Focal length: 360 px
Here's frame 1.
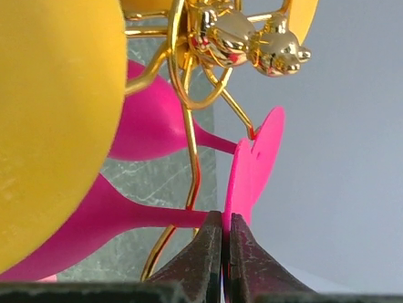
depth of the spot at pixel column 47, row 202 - 8.4 centimetres.
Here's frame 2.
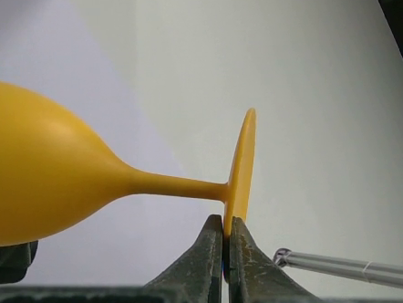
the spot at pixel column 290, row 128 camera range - 124.5 centimetres.
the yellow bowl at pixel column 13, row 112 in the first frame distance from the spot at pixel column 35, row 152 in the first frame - 1.0 centimetres.
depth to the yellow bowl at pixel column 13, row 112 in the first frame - 7.3 centimetres.
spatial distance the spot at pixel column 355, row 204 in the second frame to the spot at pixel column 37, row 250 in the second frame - 112.9 centimetres.
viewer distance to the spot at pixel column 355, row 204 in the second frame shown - 136.0 centimetres.
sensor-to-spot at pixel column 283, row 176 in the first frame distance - 90.7 centimetres.
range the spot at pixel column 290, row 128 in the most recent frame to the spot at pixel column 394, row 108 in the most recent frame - 74.8 centimetres.
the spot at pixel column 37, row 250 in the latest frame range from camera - 76.3 centimetres.
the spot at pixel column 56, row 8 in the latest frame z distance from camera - 89.1 centimetres.
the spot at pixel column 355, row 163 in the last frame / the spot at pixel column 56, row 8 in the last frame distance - 115.5 centimetres.
